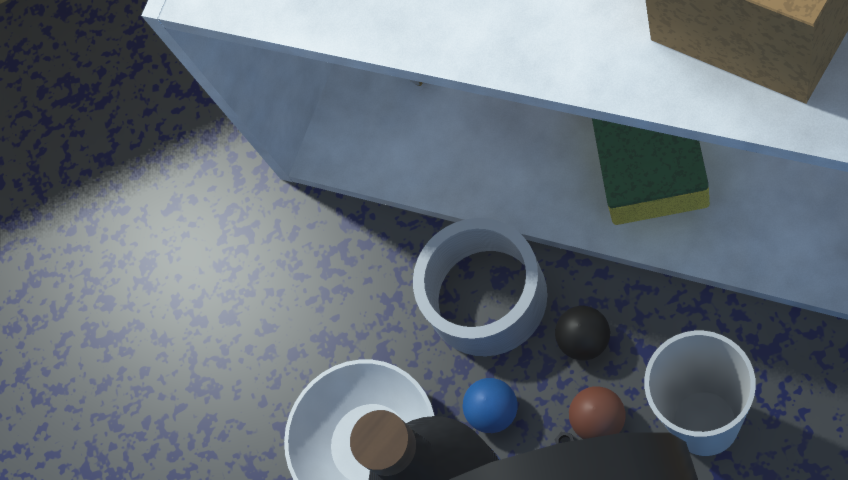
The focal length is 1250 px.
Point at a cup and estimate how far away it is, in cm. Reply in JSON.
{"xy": [700, 389], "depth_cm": 88.2}
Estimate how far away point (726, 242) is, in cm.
91.4
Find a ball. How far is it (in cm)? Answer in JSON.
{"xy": [596, 413], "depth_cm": 86.3}
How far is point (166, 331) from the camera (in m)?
1.01
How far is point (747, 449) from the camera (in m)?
0.87
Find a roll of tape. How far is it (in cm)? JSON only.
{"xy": [461, 247], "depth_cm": 95.2}
